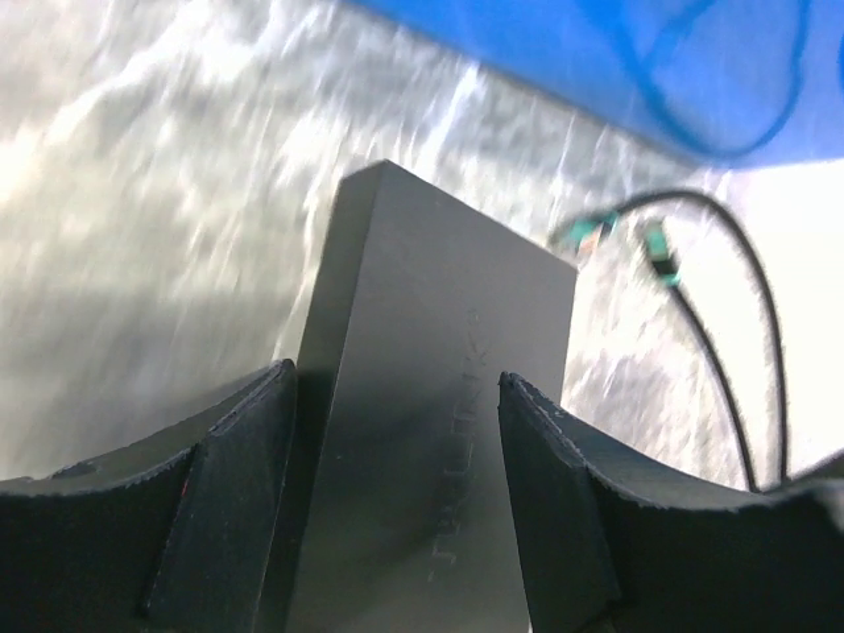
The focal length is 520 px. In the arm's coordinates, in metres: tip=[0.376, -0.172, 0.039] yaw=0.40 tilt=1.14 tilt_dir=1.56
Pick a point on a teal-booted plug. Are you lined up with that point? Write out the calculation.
Teal-booted plug: at (657, 249)
Going straight down, the gripper lands at: (399, 381)
Error right in the image ≈ 0.200 m
Error up in the image ≈ 0.075 m
Image right, in the arm's axes = (cos(yaw), sin(yaw)) = (cos(0.40), sin(0.40)) = (0.921, 0.389)
Image up, in the arm's axes = (-sin(yaw), cos(yaw)) = (-0.389, 0.921)
Move = error right * image right + error up * image up = 0.200 * (0.921, 0.389) + 0.075 * (-0.389, 0.921) = (0.155, 0.147) m
Goal = tip + move = (0.376, -0.172) + (0.155, 0.147) = (0.531, -0.025) m
Distance to move = sqrt(0.155^2 + 0.147^2) = 0.214 m
Lined up (within 0.02 m)? 0.214 >= 0.02, so no
